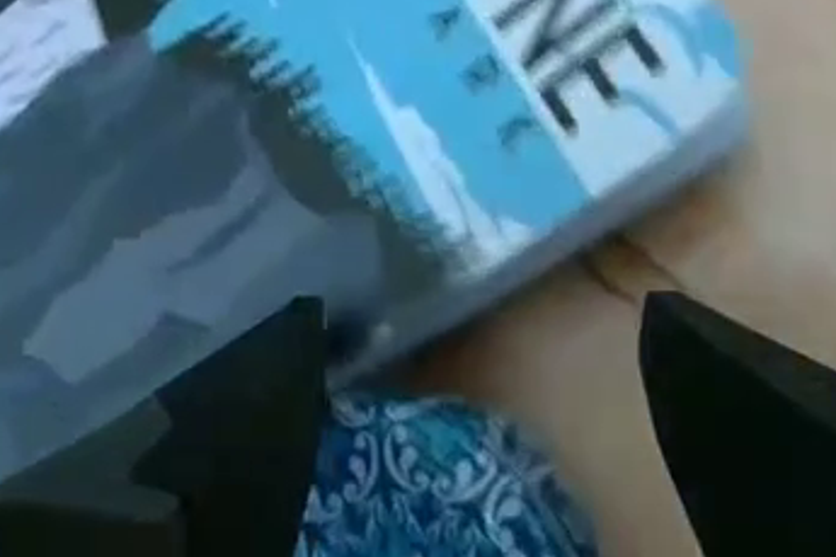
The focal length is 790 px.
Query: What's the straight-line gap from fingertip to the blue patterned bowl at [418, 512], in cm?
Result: About 2.6 cm straight-line.
